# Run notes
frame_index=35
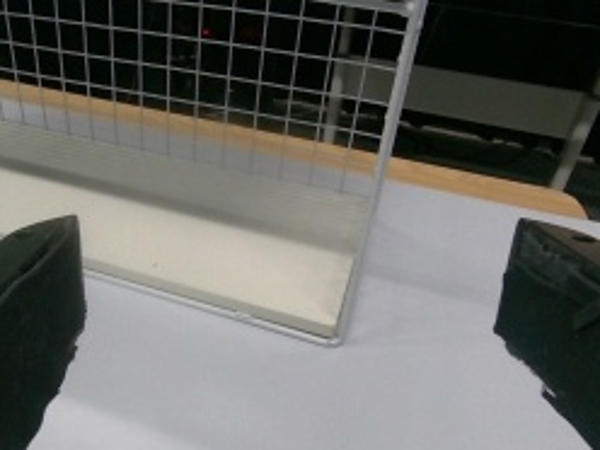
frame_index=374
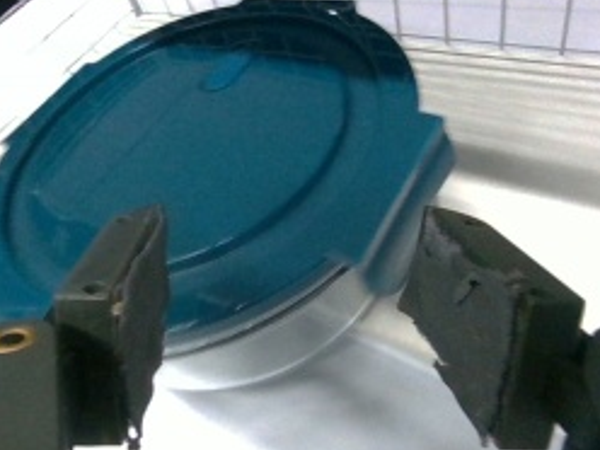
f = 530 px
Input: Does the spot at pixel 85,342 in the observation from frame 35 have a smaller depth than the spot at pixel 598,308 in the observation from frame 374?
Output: No.
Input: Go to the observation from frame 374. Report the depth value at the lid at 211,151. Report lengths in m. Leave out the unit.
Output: 0.157
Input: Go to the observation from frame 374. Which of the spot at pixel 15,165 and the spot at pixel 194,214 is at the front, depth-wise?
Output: spot at pixel 194,214
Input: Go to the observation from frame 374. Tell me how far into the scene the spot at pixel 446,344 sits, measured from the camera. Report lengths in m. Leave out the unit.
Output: 0.090
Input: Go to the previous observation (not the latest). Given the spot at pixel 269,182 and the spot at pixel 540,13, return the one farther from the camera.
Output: spot at pixel 540,13
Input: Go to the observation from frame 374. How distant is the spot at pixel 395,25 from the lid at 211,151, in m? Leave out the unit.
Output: 0.183
